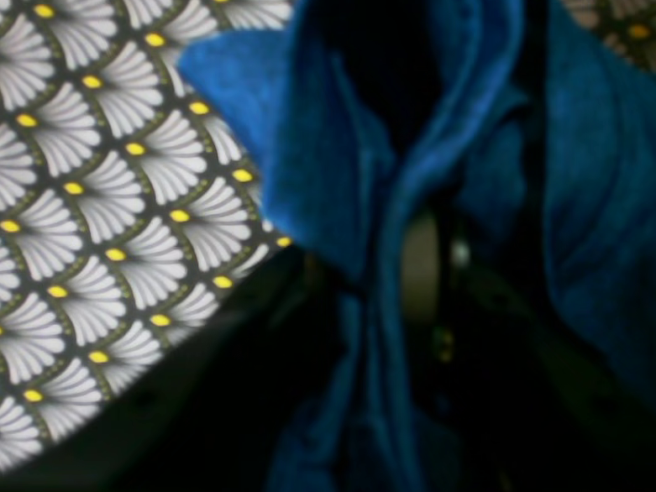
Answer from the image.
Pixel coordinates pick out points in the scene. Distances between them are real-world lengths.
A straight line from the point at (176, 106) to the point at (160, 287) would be 6.2 centimetres long.
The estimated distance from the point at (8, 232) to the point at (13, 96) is 4.7 centimetres.
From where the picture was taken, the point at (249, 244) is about 15.8 centimetres away.
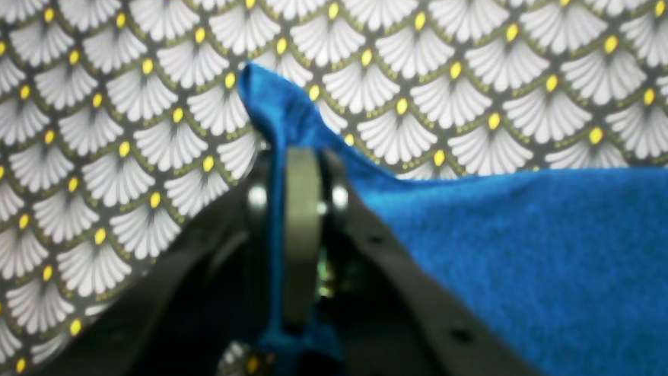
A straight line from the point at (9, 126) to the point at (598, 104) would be 26.4 centimetres long.
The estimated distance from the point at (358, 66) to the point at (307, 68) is 2.3 centimetres.
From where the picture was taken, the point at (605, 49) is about 19.2 centimetres away.
